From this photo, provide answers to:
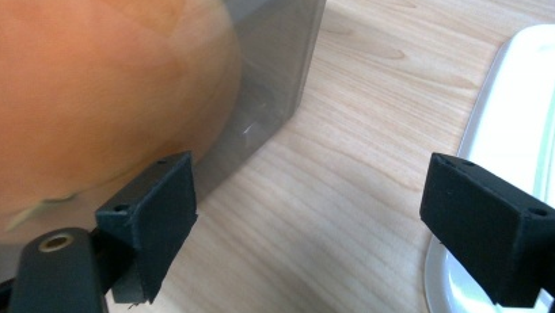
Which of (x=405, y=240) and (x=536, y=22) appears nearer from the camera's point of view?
(x=405, y=240)

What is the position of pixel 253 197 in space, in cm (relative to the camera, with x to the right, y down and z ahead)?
(-1.2, 2.1, 14.9)

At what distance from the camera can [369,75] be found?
196mm

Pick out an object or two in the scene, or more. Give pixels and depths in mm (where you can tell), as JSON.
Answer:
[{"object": "container wall", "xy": [277, 80]}, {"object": "white lid", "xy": [528, 109], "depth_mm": 182}]

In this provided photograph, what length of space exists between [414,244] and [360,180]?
0.04 meters

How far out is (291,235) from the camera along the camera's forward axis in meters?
0.14

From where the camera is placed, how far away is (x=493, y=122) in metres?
0.18

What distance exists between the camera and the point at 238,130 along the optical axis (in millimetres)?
137

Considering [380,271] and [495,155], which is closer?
[380,271]

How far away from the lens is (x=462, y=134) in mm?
171

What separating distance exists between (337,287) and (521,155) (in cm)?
13.1

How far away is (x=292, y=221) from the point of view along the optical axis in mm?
143

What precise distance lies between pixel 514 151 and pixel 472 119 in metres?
0.03

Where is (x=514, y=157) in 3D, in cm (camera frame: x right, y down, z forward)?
(13.3, 0.1, 16.3)

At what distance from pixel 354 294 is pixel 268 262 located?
0.04 m

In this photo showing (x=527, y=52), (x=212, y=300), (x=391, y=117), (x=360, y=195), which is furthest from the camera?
(x=527, y=52)

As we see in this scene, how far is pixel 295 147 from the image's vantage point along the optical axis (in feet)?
0.54

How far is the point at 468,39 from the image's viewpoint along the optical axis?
0.711 ft
